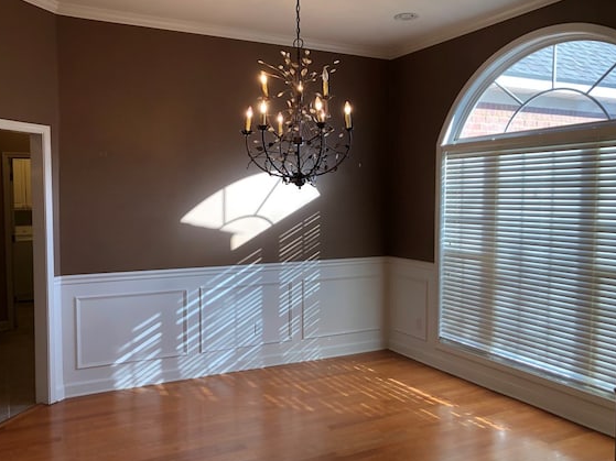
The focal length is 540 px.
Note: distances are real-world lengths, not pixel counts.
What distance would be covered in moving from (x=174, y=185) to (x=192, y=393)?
1.69 meters

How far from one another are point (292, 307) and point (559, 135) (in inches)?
104

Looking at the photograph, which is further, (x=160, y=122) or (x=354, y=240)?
(x=354, y=240)

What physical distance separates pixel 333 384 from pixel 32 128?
3018mm

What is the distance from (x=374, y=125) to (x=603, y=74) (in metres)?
2.22

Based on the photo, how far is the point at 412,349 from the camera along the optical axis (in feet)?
17.3

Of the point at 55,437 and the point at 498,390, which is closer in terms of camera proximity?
the point at 55,437

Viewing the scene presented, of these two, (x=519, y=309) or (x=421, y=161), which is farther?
(x=421, y=161)

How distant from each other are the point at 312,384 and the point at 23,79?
3158mm

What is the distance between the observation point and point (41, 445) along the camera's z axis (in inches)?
133

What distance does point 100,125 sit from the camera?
4.22 meters

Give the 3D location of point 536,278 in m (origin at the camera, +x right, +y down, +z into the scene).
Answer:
(1.67, 0.36, 4.02)

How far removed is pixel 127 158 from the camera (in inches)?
170

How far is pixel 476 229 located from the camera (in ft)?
14.8

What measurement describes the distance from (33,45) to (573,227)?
13.0ft

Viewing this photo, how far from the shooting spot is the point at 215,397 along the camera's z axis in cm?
418

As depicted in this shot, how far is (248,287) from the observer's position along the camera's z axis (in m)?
4.84

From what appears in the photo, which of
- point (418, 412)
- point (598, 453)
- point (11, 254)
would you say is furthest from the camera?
point (11, 254)

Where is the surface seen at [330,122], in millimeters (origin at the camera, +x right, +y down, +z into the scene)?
(208, -1023, 5177)

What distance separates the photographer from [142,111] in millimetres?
4367

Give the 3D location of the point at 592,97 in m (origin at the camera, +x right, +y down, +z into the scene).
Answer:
(1.88, -0.88, 3.65)

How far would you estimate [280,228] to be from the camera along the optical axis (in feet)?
16.3

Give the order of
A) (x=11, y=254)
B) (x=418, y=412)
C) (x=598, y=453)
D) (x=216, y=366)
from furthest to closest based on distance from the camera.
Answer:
(x=11, y=254), (x=216, y=366), (x=418, y=412), (x=598, y=453)
